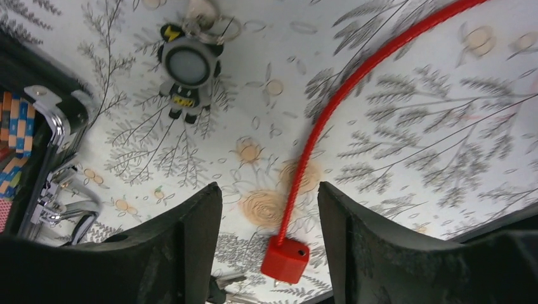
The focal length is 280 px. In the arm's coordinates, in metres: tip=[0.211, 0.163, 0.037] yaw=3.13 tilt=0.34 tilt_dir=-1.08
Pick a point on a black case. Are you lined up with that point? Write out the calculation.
Black case: pixel (34, 78)
Where the gripper would land: (279, 153)
Gap right in the image ≈ -0.131 m
Gap up in the image ≈ 0.052 m
Image right, in the arm's axes = (cos(yaw), sin(yaw)) = (cos(3.13), sin(3.13)) = (-1.000, 0.012)
Image up, in the arm's axes = (-sin(yaw), cos(yaw)) = (-0.012, -1.000)
Move = gap right × image right + gap up × image up = -0.131 × (-1.000, 0.012) + 0.052 × (-0.012, -1.000) = (0.130, -0.054) m
New position = tip + move = (0.211, 0.163) + (0.130, -0.054) = (0.341, 0.109) m
Distance to move = √(0.130² + (-0.054)²) = 0.141 m
Lined up (within 0.02 m)? 0.141 ≥ 0.02, so no
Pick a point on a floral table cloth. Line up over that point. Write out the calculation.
Floral table cloth: pixel (426, 148)
Where the gripper would land: (279, 153)
Gap right in the image ≈ 0.087 m
Gap up in the image ≈ 0.012 m
Image right, in the arm's axes = (cos(yaw), sin(yaw)) = (cos(3.13), sin(3.13)) = (-1.000, 0.012)
Image up, in the arm's axes = (-sin(yaw), cos(yaw)) = (-0.012, -1.000)
Move = gap right × image right + gap up × image up = 0.087 × (-1.000, 0.012) + 0.012 × (-0.012, -1.000) = (-0.087, -0.011) m
New position = tip + move = (0.211, 0.163) + (-0.087, -0.011) = (0.124, 0.152) m
Distance to move = √((-0.087)² + (-0.011)²) = 0.088 m
Lined up already (within 0.02 m)? 0.088 ≥ 0.02, so no
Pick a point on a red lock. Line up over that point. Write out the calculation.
Red lock: pixel (286, 259)
Where the gripper would land: (279, 153)
Gap right in the image ≈ 0.009 m
Gap up in the image ≈ -0.085 m
Image right, in the arm's axes = (cos(yaw), sin(yaw)) = (cos(3.13), sin(3.13)) = (-1.000, 0.012)
Image up, in the arm's axes = (-sin(yaw), cos(yaw)) = (-0.012, -1.000)
Move = gap right × image right + gap up × image up = 0.009 × (-1.000, 0.012) + (-0.085) × (-0.012, -1.000) = (-0.008, 0.085) m
New position = tip + move = (0.211, 0.163) + (-0.008, 0.085) = (0.203, 0.248) m
Distance to move = √((-0.008)² + 0.085²) = 0.085 m
Lined up already (within 0.02 m)? 0.085 ≥ 0.02, so no
